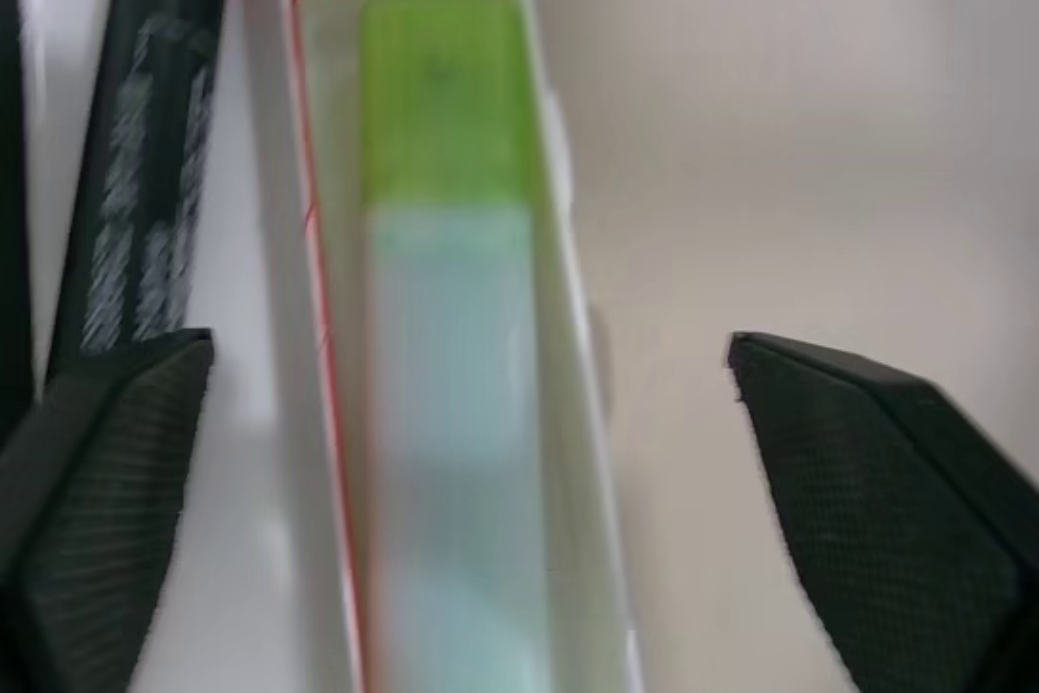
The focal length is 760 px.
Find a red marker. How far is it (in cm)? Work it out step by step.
Pixel: (125, 293)
Edges: (93, 98), (208, 115)
Size in the image = sqrt((208 - 93)^2 + (115 - 98)^2) = 116 px
Actual size ≈ 1.7 cm
Depth = focal length * actual size / size in the image = 760 * 1.7 / 116 = 11.1 cm
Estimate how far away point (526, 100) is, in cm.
12.4
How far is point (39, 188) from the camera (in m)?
0.115
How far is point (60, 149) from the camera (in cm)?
11.7
